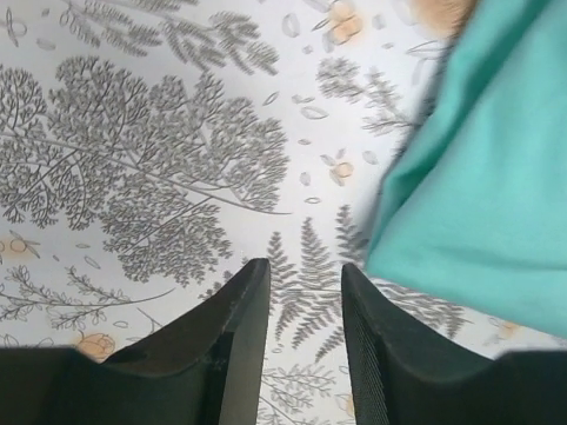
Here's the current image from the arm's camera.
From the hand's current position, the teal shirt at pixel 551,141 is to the right.
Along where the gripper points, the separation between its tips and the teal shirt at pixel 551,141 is seven centimetres.
